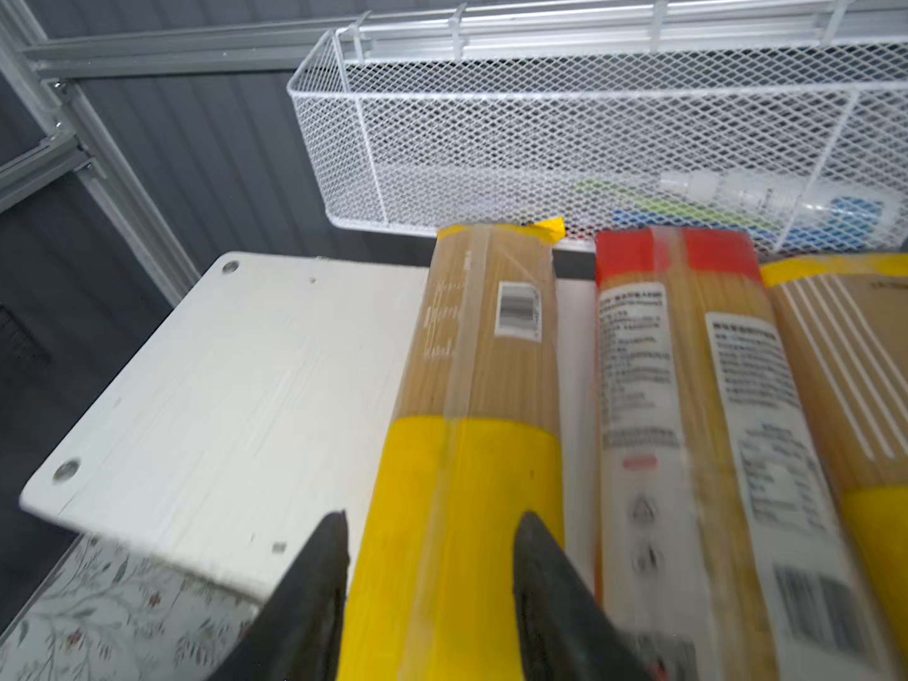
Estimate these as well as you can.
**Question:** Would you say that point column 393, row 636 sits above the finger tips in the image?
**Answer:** no

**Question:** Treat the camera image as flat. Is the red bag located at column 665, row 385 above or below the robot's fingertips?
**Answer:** above

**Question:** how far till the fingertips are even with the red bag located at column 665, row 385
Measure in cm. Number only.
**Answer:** 8.7

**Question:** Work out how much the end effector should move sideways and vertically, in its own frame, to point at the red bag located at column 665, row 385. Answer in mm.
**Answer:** 106 to the right; 30 down

